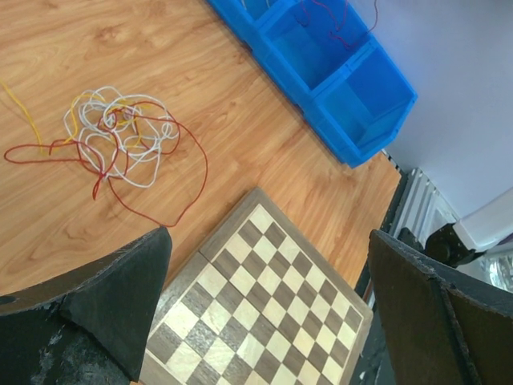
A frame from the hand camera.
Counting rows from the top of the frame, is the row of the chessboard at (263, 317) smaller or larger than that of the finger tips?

The row number is larger for the chessboard at (263, 317).

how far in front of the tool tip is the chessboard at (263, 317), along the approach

3 inches ahead.

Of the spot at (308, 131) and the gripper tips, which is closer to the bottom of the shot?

The gripper tips are nearer the bottom of the shot than the spot at (308, 131).

